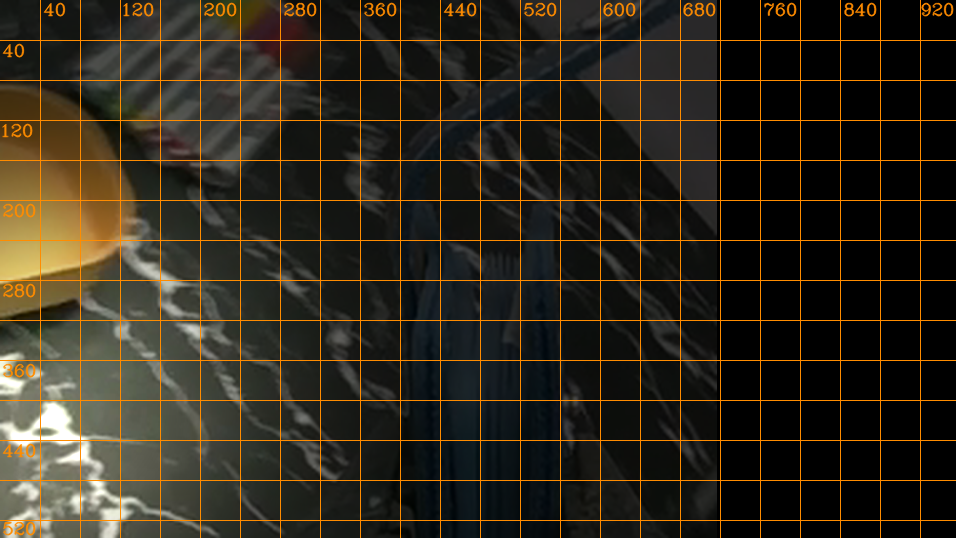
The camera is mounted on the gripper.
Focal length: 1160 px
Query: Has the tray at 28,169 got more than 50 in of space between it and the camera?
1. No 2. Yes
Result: 1
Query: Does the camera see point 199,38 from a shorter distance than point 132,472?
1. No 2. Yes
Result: 1
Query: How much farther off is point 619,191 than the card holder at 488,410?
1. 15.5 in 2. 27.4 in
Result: 2
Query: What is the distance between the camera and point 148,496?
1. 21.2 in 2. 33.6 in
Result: 1
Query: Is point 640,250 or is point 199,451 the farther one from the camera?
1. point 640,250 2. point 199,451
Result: 1
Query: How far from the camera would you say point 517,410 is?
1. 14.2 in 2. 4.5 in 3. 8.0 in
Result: 2
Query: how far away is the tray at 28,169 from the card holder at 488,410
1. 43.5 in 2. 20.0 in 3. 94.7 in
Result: 2
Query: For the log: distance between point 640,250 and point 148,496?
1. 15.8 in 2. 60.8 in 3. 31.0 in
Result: 1
